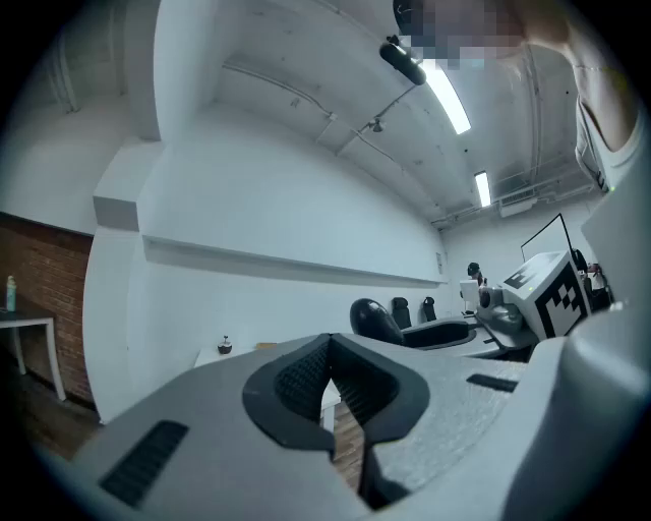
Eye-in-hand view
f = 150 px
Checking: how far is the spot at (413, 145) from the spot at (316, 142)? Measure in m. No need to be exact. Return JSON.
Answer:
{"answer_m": 1.6}
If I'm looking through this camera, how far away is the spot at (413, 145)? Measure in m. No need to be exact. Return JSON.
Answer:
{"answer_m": 2.0}
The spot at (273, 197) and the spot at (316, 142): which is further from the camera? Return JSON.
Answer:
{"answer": "spot at (316, 142)"}
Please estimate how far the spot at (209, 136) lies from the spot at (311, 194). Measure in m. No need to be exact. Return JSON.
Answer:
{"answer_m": 1.2}
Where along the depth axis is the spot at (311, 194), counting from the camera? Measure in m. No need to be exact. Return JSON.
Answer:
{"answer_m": 1.6}
